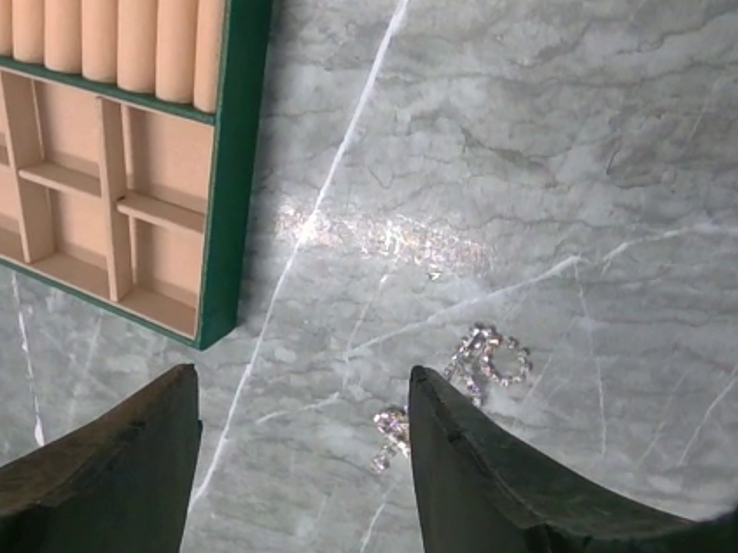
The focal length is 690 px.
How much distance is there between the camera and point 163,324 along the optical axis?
263mm

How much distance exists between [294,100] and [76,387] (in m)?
0.19

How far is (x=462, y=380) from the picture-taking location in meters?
0.24

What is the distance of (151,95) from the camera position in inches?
9.24

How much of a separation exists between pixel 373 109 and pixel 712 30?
0.10 meters

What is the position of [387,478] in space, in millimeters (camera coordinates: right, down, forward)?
(7, 81, 273)

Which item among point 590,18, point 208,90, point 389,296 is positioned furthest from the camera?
point 389,296

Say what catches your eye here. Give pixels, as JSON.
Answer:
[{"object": "sparkly pale chain", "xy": [485, 357]}]

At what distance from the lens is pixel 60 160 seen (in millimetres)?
280

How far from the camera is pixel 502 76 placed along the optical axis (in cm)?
20.7

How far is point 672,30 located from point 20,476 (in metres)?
0.18

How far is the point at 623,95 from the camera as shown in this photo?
19.6 cm

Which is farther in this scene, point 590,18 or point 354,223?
point 354,223

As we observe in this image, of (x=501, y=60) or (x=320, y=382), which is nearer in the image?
(x=501, y=60)

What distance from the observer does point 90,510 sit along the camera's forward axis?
8.0cm

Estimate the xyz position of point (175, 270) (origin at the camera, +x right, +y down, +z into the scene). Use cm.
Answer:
(-7.9, -0.2, 27.5)

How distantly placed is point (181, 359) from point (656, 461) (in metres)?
0.19

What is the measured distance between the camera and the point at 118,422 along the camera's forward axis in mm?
105
